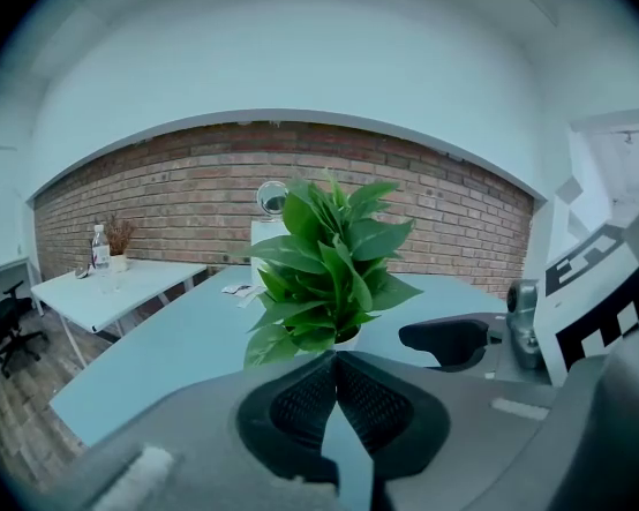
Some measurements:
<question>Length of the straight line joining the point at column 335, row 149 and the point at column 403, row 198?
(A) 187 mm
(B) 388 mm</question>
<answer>(B) 388 mm</answer>
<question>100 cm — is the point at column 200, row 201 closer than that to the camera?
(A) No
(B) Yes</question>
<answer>(B) Yes</answer>
